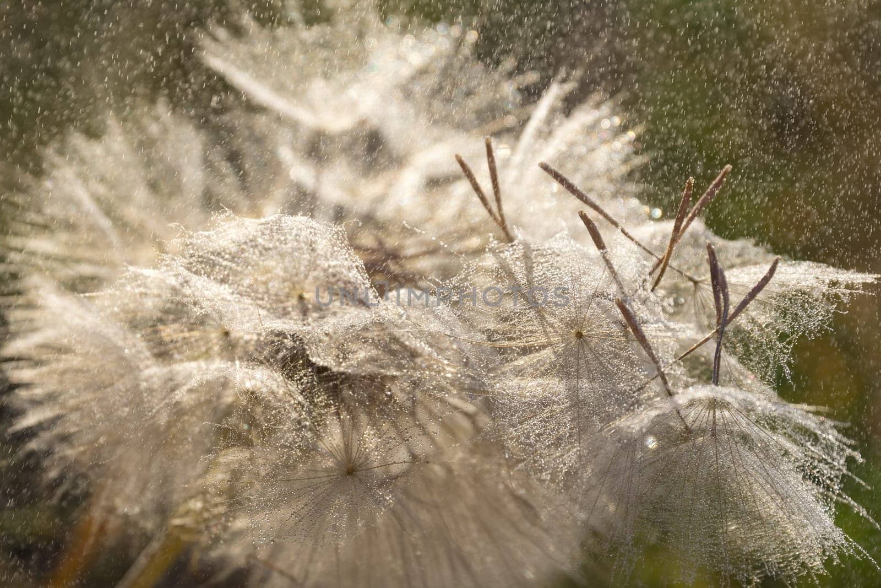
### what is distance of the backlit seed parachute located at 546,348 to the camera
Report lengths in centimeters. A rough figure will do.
approximately 8 centimeters

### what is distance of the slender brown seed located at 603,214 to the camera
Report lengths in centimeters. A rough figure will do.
approximately 9 centimeters

